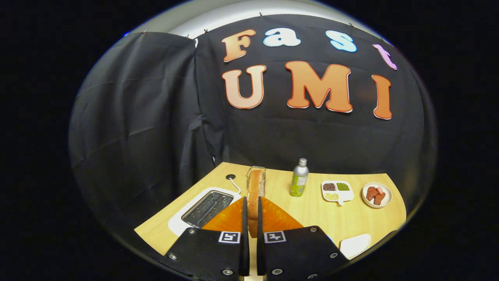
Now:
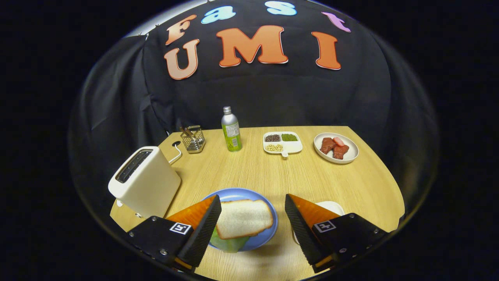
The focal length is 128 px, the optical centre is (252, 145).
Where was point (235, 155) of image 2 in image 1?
[297, 200]
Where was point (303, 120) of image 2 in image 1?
[351, 167]
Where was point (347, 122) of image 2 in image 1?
[385, 169]
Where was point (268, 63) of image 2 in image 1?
[335, 110]
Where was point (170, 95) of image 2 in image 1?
[225, 121]
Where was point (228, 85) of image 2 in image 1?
[292, 126]
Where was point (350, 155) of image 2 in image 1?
[385, 201]
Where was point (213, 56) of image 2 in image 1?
[281, 91]
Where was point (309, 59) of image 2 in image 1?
[368, 108]
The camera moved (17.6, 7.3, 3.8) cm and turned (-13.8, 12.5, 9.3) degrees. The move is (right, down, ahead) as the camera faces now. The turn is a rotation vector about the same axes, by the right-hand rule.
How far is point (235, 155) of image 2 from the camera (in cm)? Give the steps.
In image 1: (297, 200)
Lens distortion: too large to triangulate
Depth ≈ 49.1 cm
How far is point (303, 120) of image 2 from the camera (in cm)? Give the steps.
In image 1: (351, 167)
Lens distortion: too large to triangulate
Depth ≈ 69.3 cm
